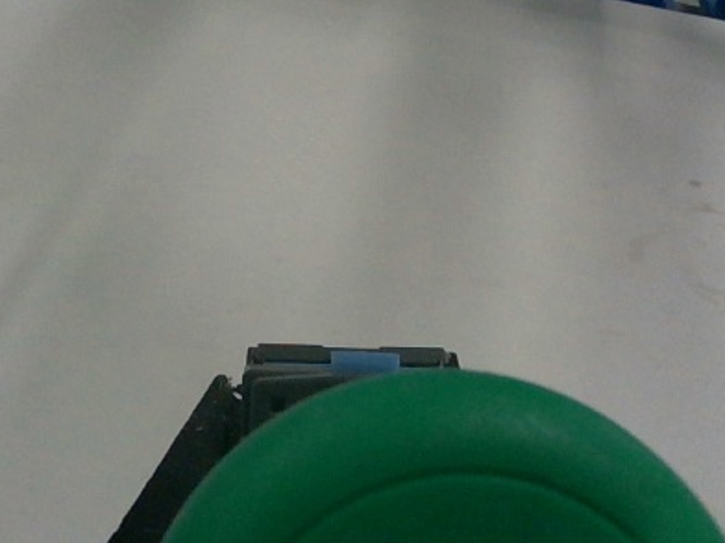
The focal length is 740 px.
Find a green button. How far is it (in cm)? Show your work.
Position in the image: (452, 536)
Endpoints: (176, 517), (712, 517)
Apparent size = 712 - 176 = 536 px
Actual size ≈ 5.0 cm
Distance from the camera = focal length · actual size / apparent size = 740 · 5.0 / 536 = 6.9 cm
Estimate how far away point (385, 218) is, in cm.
38.6
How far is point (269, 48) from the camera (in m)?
0.47
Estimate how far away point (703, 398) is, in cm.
32.6
